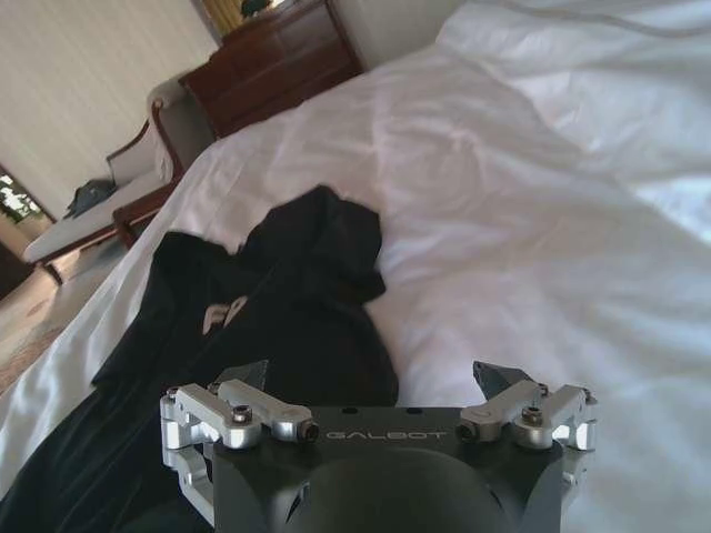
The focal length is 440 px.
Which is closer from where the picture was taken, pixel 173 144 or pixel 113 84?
pixel 173 144

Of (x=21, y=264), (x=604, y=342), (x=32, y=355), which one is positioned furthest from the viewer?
(x=21, y=264)

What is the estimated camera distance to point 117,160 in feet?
11.986

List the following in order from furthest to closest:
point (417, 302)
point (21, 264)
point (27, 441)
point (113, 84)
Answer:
point (21, 264)
point (113, 84)
point (27, 441)
point (417, 302)

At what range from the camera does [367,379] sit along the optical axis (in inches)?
15.99

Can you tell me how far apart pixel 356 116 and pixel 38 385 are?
34.58 inches

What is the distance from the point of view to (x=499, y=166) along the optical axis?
1.954 feet

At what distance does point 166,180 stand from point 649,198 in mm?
3143

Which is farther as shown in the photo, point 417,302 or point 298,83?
point 298,83

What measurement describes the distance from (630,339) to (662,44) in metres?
0.380

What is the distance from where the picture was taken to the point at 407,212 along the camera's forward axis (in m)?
0.616

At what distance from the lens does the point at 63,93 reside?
3.440 meters

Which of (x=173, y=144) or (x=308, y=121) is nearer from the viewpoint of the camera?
(x=308, y=121)

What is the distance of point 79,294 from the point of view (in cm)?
320.0

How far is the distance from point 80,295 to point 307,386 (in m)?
3.340

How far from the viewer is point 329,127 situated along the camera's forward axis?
1116mm

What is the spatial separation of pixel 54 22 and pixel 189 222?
10.648 ft

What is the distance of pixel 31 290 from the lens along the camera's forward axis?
3.952 m

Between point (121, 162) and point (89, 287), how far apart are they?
3.685 ft

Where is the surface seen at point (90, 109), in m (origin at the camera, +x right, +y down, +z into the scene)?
(-2.107, -1.302, 3.503)

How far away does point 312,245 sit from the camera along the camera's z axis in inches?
23.28

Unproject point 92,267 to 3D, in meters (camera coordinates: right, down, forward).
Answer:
(-2.152, -0.020, 3.616)

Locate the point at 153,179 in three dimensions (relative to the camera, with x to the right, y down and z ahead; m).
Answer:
(-1.445, -0.665, 3.191)
